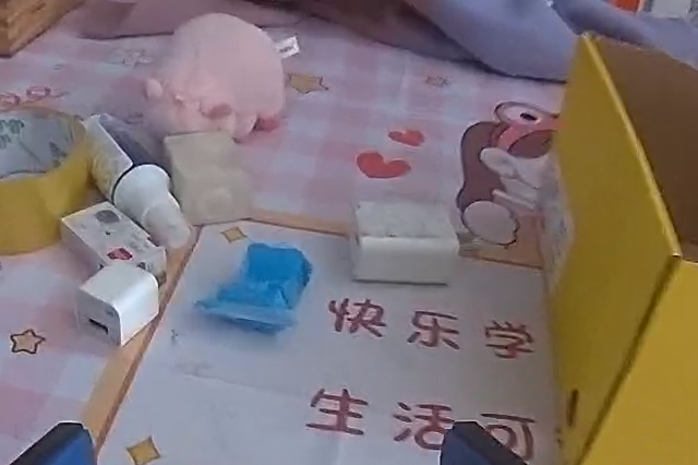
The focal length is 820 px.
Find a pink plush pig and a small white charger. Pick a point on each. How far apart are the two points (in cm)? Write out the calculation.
Pink plush pig: at (219, 75), depth ≈ 47.3 cm
Small white charger: at (118, 301), depth ≈ 35.2 cm
Difference in the image plane ≈ 13.0 cm
Depth difference = 47.3 - 35.2 = 12.1 cm
Total distance = √(difference in the image plane² + depth difference²) = √(13.0² + 12.1²) = 17.8 cm
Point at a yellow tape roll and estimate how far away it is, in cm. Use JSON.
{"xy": [12, 195], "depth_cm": 39.8}
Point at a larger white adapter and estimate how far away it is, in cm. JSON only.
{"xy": [401, 245], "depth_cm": 40.1}
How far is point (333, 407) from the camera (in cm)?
34.1
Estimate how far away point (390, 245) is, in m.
0.40
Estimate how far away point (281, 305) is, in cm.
37.0
